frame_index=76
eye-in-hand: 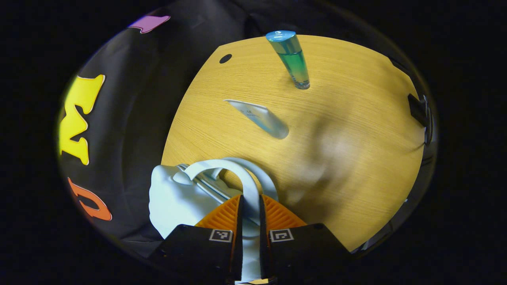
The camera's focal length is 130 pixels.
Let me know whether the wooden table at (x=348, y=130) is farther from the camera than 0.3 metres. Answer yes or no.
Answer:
no
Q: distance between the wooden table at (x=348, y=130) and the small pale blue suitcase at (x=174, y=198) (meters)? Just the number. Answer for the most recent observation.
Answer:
0.265
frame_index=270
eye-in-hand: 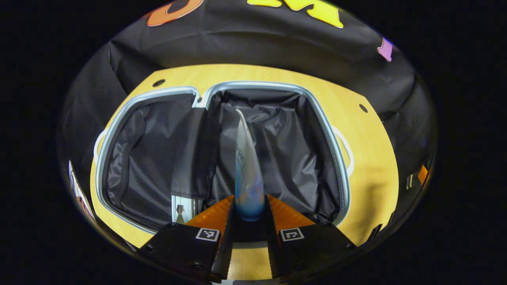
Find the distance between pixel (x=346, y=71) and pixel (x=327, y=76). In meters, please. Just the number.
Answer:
0.111
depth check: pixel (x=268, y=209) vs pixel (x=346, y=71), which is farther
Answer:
pixel (x=346, y=71)
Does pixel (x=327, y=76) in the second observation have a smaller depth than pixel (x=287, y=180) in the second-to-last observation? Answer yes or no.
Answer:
no
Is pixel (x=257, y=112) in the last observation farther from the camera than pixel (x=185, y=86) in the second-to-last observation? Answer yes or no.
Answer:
no
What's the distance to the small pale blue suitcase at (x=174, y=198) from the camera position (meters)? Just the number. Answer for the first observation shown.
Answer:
0.115
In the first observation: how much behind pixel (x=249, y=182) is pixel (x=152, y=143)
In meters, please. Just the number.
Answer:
0.267
